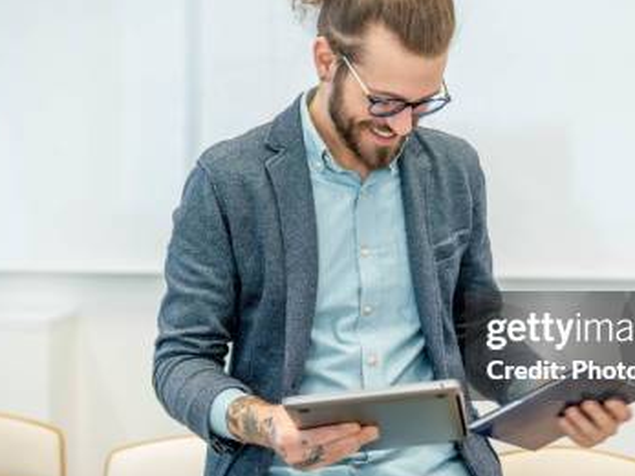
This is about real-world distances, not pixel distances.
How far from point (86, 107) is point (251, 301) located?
2.69m

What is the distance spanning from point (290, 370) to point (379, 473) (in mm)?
191

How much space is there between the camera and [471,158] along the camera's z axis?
2122mm

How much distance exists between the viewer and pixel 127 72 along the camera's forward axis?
4487 millimetres

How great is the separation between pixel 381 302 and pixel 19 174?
2.85 meters

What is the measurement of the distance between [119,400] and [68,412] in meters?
0.18

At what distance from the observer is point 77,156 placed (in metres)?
4.53

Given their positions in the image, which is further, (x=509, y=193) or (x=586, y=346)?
(x=509, y=193)

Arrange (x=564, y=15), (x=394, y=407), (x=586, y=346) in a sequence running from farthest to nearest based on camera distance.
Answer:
(x=564, y=15) → (x=586, y=346) → (x=394, y=407)

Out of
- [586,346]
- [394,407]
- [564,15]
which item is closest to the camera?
[394,407]

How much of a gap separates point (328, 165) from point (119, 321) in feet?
8.90

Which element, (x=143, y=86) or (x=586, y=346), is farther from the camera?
(x=143, y=86)

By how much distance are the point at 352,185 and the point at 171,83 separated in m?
2.58

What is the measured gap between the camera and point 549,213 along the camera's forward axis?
14.3 ft

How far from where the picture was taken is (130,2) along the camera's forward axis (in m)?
4.48

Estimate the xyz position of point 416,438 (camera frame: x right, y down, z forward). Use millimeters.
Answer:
(132, 268, 1794)

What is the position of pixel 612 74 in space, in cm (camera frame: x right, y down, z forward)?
(95, -53, 430)

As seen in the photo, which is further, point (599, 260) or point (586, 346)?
point (599, 260)

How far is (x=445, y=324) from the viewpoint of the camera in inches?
78.3

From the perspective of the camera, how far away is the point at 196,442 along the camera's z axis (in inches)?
140

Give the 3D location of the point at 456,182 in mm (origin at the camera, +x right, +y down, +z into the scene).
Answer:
(215, -86, 2065)

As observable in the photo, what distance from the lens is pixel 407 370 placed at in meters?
1.95

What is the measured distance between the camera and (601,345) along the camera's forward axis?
2.62 meters
